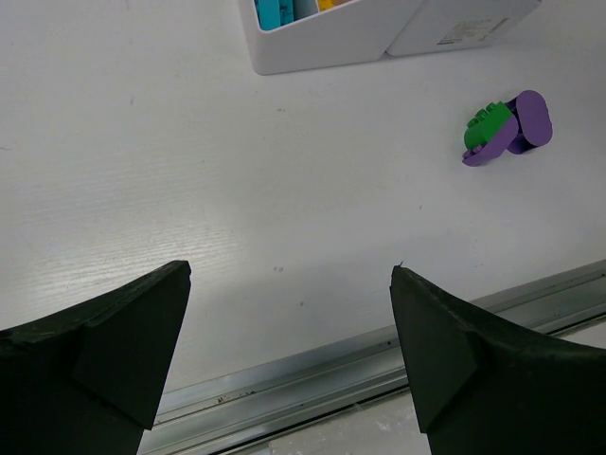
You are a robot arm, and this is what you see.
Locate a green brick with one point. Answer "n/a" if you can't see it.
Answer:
x=488, y=126
